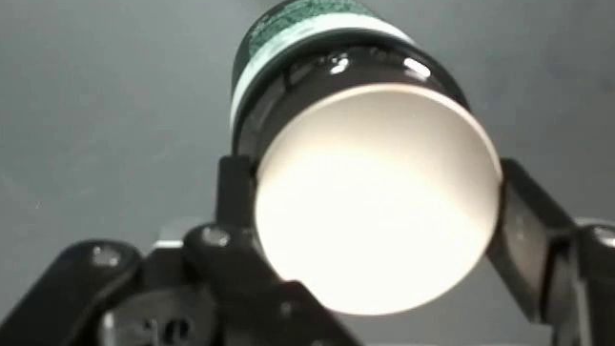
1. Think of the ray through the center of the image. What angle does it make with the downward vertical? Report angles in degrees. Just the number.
33
